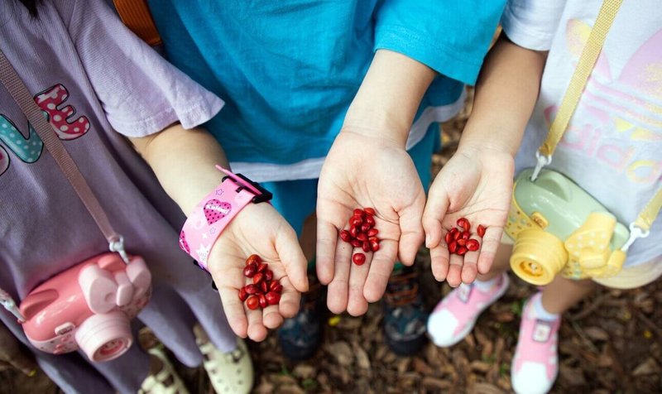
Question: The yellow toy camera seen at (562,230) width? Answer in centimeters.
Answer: 11.7cm

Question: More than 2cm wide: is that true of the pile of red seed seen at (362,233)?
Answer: yes

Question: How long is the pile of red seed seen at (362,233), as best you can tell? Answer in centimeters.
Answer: 4.6cm

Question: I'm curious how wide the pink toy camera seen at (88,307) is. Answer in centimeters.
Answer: 11.8cm

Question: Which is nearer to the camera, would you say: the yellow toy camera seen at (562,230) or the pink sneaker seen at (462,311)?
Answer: the yellow toy camera

